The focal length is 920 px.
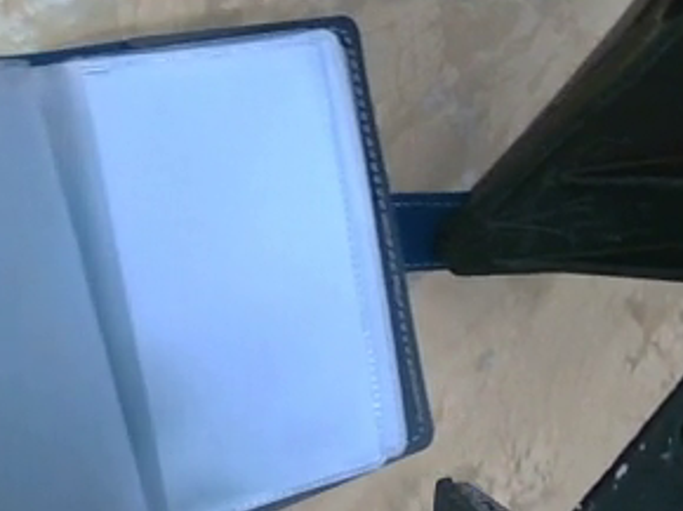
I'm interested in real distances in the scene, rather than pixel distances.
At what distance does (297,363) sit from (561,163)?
0.075 meters

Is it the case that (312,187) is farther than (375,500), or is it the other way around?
(375,500)

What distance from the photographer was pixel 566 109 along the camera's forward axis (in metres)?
0.212

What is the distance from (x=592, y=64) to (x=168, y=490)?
0.432 ft

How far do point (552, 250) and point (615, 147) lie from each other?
0.029m

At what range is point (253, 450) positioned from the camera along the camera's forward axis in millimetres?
192

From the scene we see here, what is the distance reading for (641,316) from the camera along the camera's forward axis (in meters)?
0.350

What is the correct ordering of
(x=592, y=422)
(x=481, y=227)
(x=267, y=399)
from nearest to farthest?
(x=267, y=399)
(x=481, y=227)
(x=592, y=422)

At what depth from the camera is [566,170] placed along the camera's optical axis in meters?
0.215

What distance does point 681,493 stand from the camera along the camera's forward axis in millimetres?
365

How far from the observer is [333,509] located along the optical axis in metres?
0.232

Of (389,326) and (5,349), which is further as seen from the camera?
(389,326)

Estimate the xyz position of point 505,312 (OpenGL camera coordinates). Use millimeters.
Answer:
(50, -18, -288)

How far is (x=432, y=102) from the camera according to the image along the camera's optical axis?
26.5cm

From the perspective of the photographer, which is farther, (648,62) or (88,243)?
(648,62)

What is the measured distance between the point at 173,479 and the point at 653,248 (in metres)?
0.120

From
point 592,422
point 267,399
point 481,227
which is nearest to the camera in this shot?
point 267,399

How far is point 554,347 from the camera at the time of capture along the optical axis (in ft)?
1.011

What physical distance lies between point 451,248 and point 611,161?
43 millimetres

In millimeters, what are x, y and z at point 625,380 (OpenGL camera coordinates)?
(103, -46, -341)

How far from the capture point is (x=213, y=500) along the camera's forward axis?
0.187 m

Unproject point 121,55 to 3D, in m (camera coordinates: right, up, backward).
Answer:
(-0.042, 0.038, -0.178)
